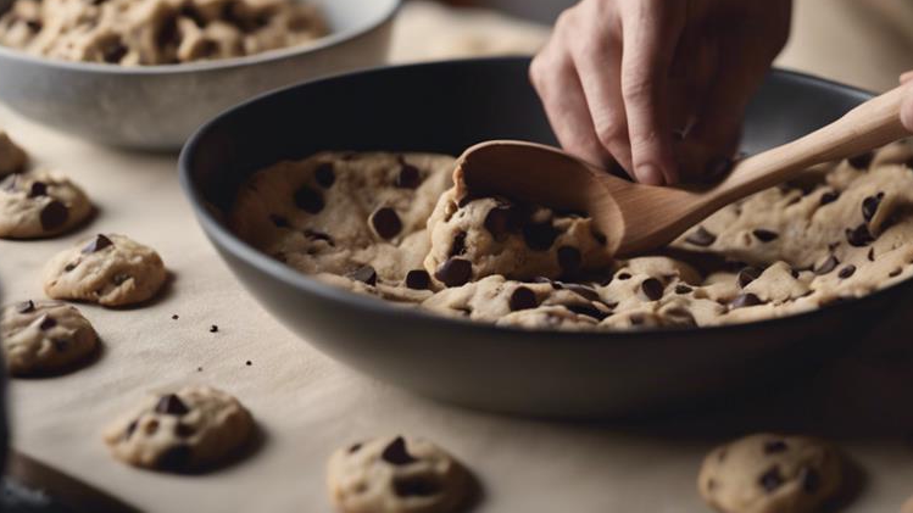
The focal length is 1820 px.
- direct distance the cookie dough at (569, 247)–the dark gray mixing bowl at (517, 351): 12.9 cm
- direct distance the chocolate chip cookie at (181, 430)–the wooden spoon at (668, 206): 21.3 cm
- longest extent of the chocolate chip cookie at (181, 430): 4.9 cm
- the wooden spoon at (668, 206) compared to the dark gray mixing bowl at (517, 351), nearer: the dark gray mixing bowl
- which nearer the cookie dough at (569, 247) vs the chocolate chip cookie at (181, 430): the chocolate chip cookie
